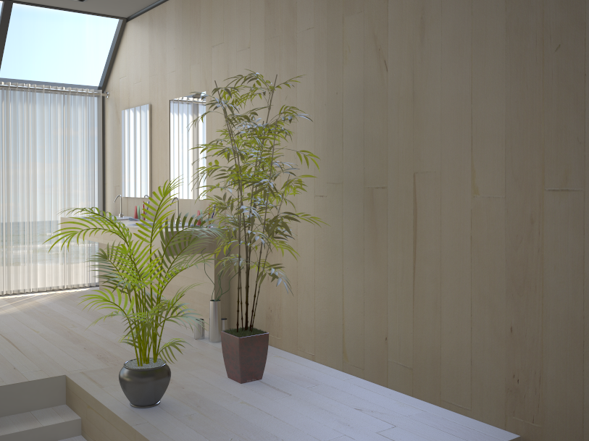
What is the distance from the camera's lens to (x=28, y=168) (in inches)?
246

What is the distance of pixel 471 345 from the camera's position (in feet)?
10.1

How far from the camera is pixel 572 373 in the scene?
8.82 feet

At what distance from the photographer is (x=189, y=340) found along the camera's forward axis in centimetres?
456

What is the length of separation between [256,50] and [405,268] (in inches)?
77.5

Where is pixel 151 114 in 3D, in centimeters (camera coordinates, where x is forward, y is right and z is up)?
(587, -133, 98)

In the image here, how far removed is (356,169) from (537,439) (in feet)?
5.42

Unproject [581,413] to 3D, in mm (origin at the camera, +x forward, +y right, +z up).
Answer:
(2670, 1161, -781)

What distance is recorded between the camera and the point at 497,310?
2.96m

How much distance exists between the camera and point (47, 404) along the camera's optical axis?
3.67m

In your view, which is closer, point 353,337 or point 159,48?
point 353,337

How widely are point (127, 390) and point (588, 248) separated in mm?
2181

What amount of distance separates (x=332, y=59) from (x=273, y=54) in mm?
630

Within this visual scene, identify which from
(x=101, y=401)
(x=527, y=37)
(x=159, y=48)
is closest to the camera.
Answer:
(x=527, y=37)

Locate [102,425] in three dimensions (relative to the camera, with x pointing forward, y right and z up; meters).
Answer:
(3.26, -0.97, -1.04)

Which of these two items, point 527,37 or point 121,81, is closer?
point 527,37

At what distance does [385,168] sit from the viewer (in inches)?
138

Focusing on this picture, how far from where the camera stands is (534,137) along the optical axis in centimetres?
278

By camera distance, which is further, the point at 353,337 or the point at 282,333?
the point at 282,333

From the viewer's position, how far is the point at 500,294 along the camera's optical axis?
2.95 metres

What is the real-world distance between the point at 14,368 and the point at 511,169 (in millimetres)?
3040

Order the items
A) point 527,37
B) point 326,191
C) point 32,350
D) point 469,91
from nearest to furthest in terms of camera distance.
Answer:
point 527,37
point 469,91
point 326,191
point 32,350

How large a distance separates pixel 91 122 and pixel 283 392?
14.0ft
